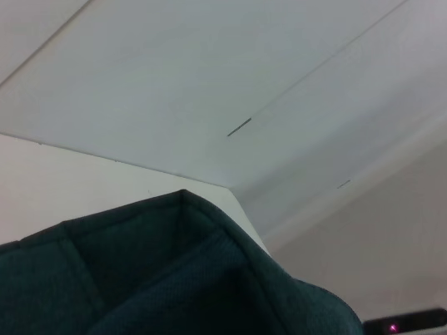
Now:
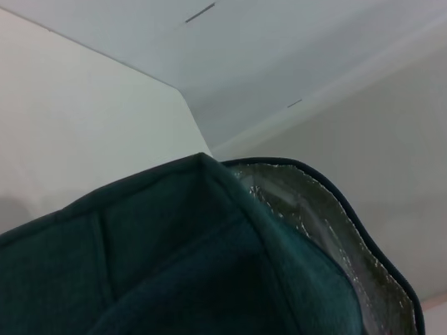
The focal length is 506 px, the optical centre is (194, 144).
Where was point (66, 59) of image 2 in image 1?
[130, 182]
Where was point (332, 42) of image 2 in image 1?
[367, 129]
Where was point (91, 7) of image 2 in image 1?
[148, 139]
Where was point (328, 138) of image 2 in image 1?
[383, 213]
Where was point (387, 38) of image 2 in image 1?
[422, 117]
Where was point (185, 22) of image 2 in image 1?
[227, 136]
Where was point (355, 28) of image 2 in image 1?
[386, 115]
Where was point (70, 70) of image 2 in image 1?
[134, 191]
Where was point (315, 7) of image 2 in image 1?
[342, 105]
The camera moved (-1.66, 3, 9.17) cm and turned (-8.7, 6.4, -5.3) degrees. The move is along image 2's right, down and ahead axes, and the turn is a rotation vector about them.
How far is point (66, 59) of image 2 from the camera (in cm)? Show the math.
Match in image 1: (130, 182)
Lens distortion: small
With the camera's turn undone = (130, 182) rotated by (8.7, -6.4, 5.3) degrees = (72, 96)
Parallax in y = 96 - 59 = 37 px
Pixels from centre = 96 - 144 = -48 px
Depth = (focal length × move down - pixels from centre × move ahead) / parallax = (506 × 3 - (-48) × 9.17) / 37 = (1518 - (-440.16)) / 37 = 1958.16 / 37 = 52.9 cm
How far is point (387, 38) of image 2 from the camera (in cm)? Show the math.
Match in image 1: (422, 117)
Lens distortion: small
With the camera's turn undone = (422, 117) rotated by (8.7, -6.4, 5.3) degrees = (365, 60)
Parallax in x = 365 - 387 = -22 px
Pixels from centre = 365 - 194 = 171 px
Depth = (focal length × move right - pixels from centre × move ahead) / parallax = (506 × (-1.66) - 171 × 9.17) / (-22) = (-839.96 - 1568.07) / (-22) = -2408.03 / (-22) = 109.5 cm
